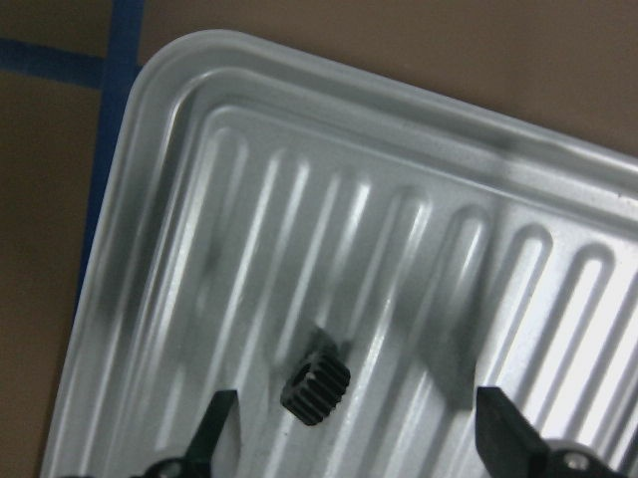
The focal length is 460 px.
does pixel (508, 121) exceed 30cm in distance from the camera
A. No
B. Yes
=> A
